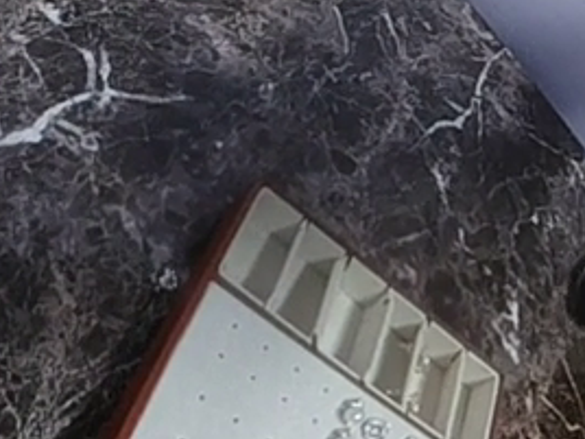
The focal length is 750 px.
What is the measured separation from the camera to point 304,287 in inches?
11.98

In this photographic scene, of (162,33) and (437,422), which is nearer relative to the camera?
(437,422)

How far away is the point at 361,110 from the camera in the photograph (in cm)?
43.1

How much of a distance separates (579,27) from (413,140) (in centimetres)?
29.8

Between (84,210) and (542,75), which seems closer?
(84,210)

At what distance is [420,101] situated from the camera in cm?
47.8

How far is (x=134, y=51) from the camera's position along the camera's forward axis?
1.125 feet

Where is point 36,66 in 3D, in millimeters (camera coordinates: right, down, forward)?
(-110, -65, 304)

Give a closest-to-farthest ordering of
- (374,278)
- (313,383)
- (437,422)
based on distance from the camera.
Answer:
(313,383) → (437,422) → (374,278)

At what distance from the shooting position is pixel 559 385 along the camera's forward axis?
0.417m

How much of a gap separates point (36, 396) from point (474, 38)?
459 mm

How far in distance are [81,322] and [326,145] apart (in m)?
0.180

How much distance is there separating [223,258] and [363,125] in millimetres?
169

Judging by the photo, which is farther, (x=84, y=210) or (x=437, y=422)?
(x=437, y=422)

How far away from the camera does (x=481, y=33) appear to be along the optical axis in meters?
0.596

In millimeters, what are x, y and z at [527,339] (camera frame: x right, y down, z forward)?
(137, 70, 421)

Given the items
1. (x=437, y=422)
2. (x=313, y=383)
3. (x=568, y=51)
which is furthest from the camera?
(x=568, y=51)

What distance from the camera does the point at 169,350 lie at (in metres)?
0.250

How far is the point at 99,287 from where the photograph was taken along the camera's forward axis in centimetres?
27.3

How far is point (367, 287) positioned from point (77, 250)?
12.6cm

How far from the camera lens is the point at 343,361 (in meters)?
0.296

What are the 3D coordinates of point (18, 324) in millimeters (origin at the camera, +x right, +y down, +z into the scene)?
(-95, 35, 247)

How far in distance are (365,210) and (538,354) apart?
13.8 centimetres
